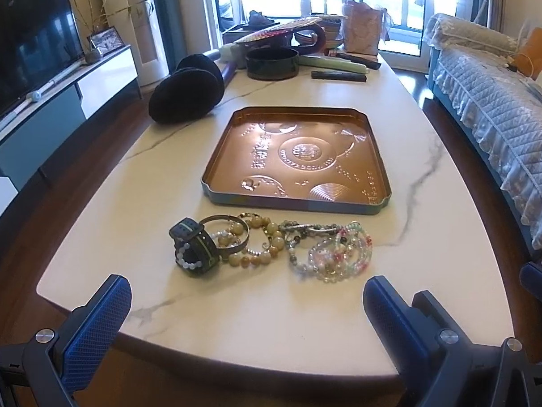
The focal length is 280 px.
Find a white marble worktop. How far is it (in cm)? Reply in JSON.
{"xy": [272, 323], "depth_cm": 24.2}
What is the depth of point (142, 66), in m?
1.722
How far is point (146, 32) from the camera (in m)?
1.606
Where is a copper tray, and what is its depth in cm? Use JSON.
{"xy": [377, 179], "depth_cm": 36.6}
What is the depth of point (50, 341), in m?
0.061
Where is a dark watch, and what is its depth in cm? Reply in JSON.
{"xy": [196, 249], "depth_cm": 25.3}
